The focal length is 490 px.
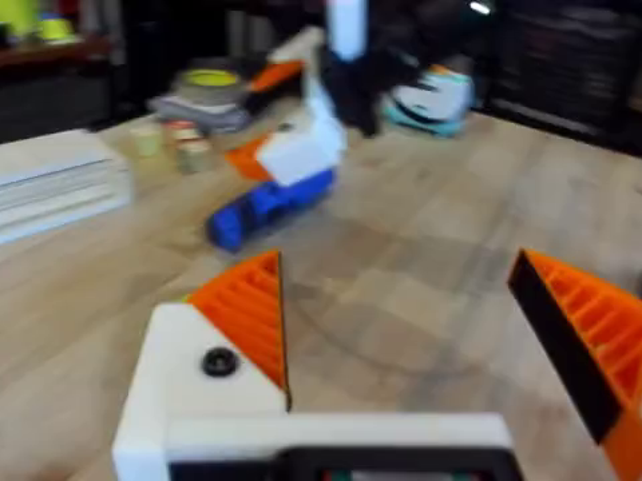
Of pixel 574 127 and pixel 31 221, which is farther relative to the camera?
pixel 574 127

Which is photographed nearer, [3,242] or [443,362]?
[443,362]

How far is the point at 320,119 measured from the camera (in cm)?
34.3

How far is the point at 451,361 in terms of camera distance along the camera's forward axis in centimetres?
41.8

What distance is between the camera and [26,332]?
37.4 centimetres

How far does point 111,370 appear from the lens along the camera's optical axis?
0.357m

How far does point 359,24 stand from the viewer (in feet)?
1.116

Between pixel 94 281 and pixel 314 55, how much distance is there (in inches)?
10.93

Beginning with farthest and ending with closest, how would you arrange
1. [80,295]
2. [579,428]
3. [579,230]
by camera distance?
[579,230]
[80,295]
[579,428]

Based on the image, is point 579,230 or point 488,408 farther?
point 579,230

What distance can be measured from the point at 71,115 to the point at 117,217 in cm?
272.9

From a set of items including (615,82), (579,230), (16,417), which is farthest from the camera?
(615,82)

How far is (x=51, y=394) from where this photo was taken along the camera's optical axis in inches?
13.06

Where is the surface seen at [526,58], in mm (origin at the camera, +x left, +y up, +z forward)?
(-718, 642, 1776)

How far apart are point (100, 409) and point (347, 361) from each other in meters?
0.190

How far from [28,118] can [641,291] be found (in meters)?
3.081

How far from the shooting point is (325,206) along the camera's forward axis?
1.977 feet

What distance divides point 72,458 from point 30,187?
0.990 feet

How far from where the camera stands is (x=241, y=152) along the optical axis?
14.68 inches

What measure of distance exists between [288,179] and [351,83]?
82mm

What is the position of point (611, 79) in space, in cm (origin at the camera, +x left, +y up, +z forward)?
(-94.0, 52.3, 165.9)

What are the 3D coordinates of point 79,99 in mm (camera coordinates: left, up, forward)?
(1557, 911, 3045)

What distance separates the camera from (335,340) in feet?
1.371
